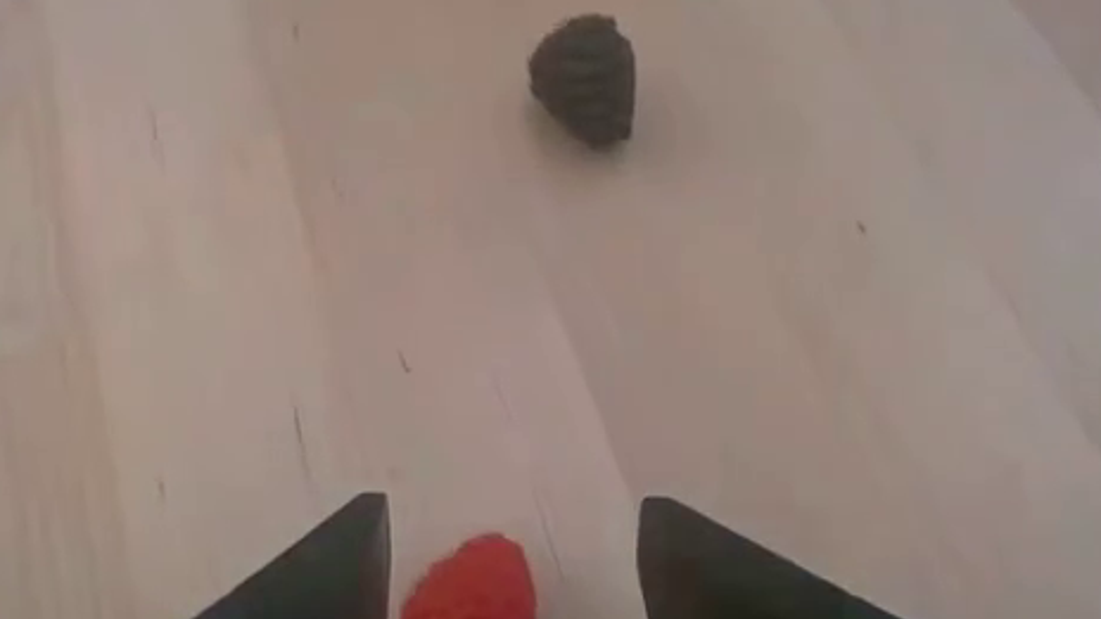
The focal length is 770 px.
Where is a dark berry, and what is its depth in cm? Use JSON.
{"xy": [584, 77], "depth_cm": 16.6}
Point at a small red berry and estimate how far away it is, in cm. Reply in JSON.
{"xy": [471, 617], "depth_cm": 12.4}
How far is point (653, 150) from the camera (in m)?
0.176
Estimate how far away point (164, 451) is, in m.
0.150
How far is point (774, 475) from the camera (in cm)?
14.9
